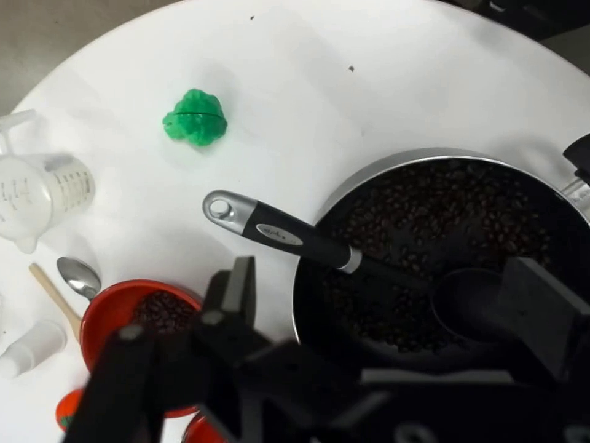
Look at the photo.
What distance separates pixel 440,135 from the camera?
43.6 cm
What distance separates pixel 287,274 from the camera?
50.1 cm
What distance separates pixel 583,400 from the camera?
8.3 cm
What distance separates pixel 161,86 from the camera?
46.4 cm
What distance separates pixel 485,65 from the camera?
41.4 cm
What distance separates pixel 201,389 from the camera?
11.4 cm
